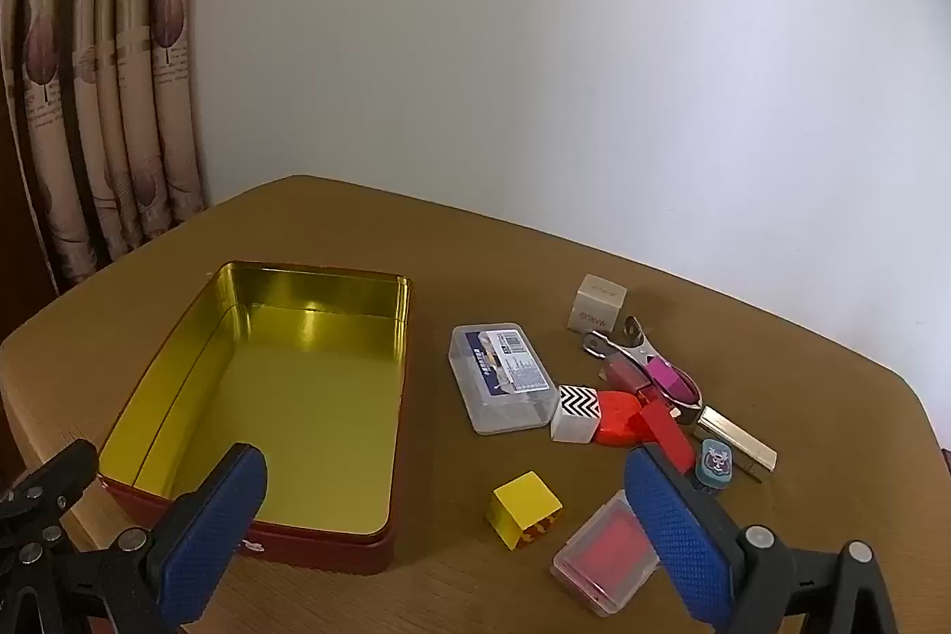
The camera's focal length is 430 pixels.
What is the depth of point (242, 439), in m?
0.258
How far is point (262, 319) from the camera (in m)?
0.354
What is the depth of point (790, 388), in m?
0.347
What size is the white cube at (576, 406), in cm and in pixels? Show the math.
True span ≈ 3.9 cm
Edges: (573, 442), (578, 386)
Span in the image = √((578 − 573)² + (442 − 386)²) = 56 px
